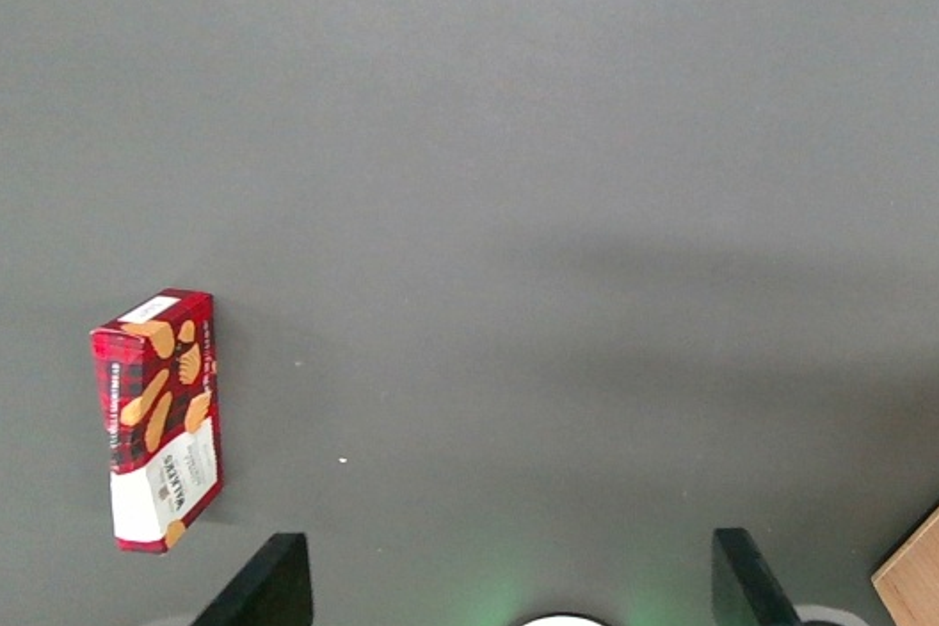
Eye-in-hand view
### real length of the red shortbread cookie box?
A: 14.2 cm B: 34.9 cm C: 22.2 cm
C

